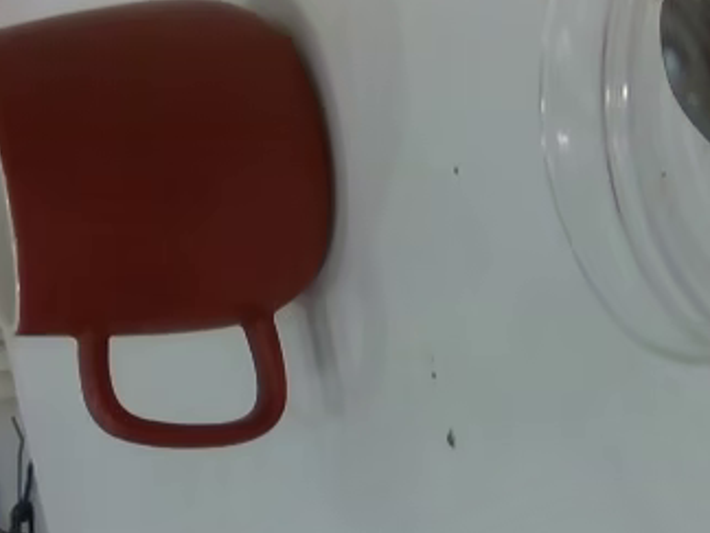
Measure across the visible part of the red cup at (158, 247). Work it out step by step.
Actual span: about 12.1 cm
Edges: (118, 6), (191, 446)
Span in pixels = sqrt((191 - 118)^2 + (446 - 6)^2) = 446 px
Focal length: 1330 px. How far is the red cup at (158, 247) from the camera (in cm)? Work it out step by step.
Distance from the camera = focal length * actual span / span in pixels = 1330 * 12.1 / 446 = 36.1 cm
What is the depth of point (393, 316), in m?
0.351
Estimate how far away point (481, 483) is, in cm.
32.4
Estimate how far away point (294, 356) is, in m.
0.426
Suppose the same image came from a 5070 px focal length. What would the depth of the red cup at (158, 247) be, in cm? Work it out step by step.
Distance from the camera = focal length * actual span / span in pixels = 5070 * 12.1 / 446 = 137.5 cm
